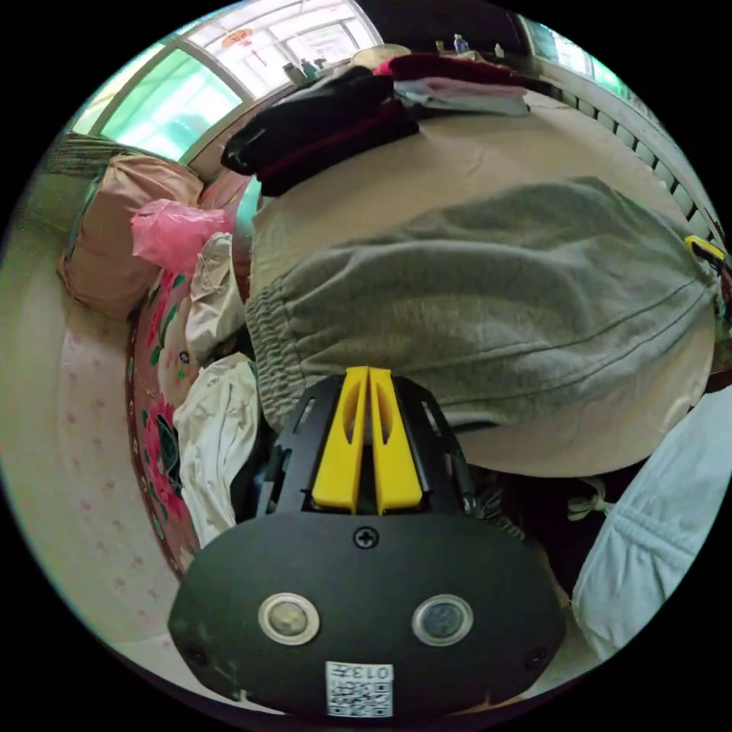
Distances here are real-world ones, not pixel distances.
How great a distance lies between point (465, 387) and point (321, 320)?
0.642ft

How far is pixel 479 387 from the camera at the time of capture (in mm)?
232

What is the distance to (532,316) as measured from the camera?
21.0 cm

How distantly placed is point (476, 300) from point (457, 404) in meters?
0.129

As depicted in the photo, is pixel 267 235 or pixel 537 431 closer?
pixel 537 431

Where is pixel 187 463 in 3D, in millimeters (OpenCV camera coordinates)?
(-413, 205, 353)

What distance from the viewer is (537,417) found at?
0.714 feet

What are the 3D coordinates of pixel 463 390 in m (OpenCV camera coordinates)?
(0.111, 0.020, 0.238)

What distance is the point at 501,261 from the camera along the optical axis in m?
0.220

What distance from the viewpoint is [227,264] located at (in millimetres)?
584

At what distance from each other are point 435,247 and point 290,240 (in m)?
0.332

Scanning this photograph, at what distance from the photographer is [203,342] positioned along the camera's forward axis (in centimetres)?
55.6

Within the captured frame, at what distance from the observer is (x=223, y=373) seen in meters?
0.505

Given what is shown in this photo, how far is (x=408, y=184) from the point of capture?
0.320 meters

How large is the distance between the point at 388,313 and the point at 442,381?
0.103 meters

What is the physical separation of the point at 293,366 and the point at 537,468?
0.358m

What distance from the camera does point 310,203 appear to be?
1.304ft

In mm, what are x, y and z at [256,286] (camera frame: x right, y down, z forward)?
(-248, -190, 410)

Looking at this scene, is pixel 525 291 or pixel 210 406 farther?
pixel 210 406

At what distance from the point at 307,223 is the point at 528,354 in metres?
0.474

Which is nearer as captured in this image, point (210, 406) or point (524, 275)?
point (524, 275)
